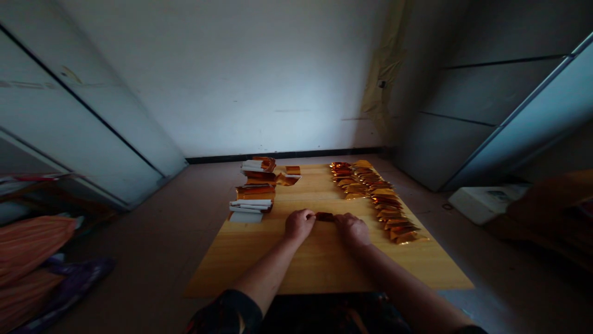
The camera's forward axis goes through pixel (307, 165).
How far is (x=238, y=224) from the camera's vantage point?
0.457 meters

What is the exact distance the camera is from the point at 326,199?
0.540 meters

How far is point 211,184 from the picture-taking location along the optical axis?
1854mm

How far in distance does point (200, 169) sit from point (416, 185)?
239.6cm

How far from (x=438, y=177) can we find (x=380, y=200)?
0.981 meters

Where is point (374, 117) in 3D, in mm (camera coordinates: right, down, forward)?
(696, -659, 1518)

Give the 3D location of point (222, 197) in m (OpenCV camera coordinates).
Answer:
(-1.071, 0.535, 1.838)

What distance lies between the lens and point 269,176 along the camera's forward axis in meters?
0.644

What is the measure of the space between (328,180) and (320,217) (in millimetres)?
232

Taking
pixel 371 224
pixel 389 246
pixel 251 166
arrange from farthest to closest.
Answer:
pixel 251 166, pixel 371 224, pixel 389 246

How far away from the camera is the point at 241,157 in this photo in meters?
1.940

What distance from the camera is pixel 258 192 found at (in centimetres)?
54.2

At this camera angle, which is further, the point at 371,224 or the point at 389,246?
the point at 371,224

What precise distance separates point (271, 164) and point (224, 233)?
0.393 meters

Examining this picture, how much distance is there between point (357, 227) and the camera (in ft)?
1.206

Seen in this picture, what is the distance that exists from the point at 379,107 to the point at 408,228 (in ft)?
4.904

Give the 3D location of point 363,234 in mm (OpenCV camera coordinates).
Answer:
(137, 226, 357)

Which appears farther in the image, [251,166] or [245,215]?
[251,166]

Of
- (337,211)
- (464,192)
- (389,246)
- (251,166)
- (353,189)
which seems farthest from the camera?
(464,192)

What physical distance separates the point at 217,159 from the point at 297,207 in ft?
6.016

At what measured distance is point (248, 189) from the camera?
54.8 centimetres

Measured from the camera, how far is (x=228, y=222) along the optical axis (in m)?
0.465
